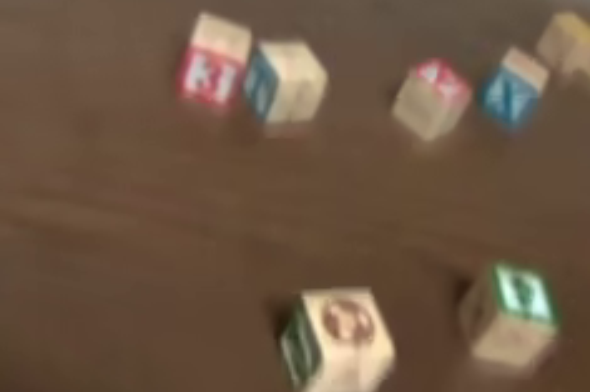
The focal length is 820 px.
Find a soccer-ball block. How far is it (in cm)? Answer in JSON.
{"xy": [335, 335], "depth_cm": 29.5}
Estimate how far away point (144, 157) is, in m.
0.372
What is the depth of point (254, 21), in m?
0.495
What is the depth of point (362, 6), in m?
0.562
